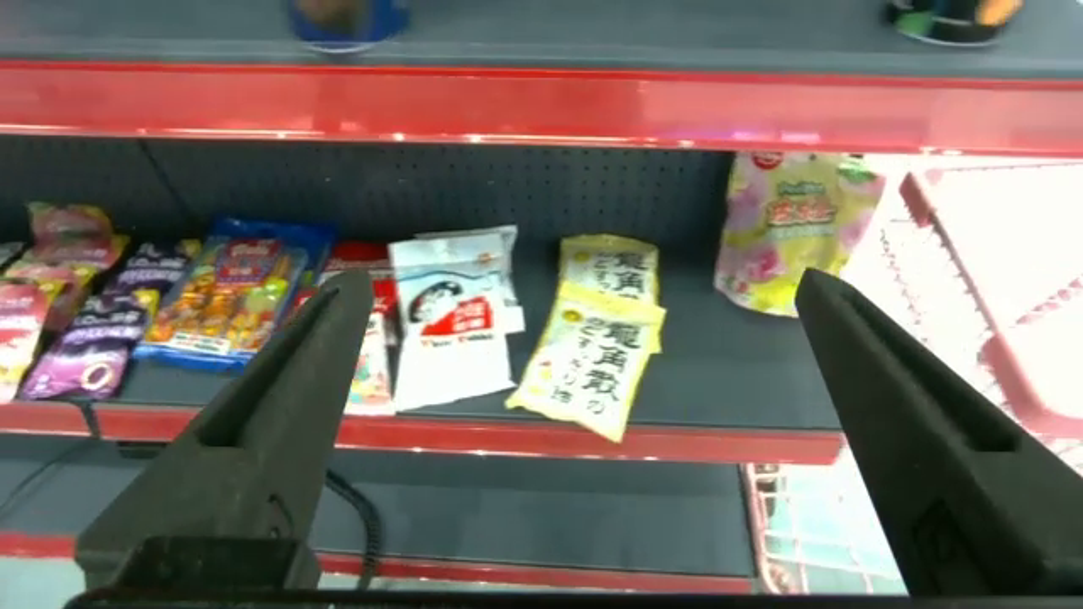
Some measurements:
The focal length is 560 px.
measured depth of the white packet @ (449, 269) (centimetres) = 70.9
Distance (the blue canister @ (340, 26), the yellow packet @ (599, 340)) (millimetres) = 455
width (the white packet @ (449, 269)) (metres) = 0.114
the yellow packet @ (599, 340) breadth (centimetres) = 12.3
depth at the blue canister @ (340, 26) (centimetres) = 29.8
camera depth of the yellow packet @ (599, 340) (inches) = 26.4
